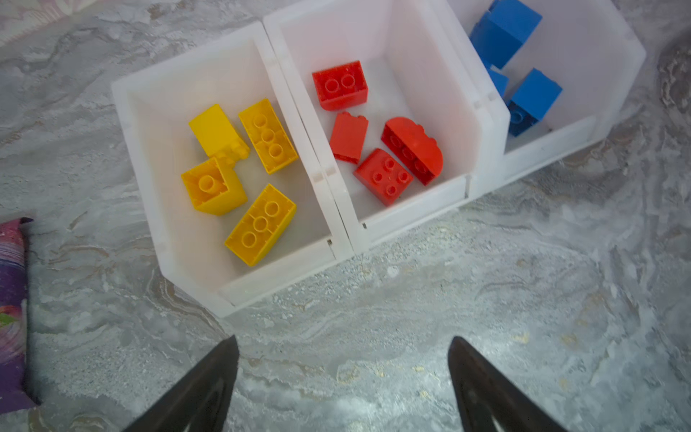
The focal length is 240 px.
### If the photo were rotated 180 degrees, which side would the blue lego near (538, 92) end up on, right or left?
Left

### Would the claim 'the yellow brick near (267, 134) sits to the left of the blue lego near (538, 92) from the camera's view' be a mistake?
No

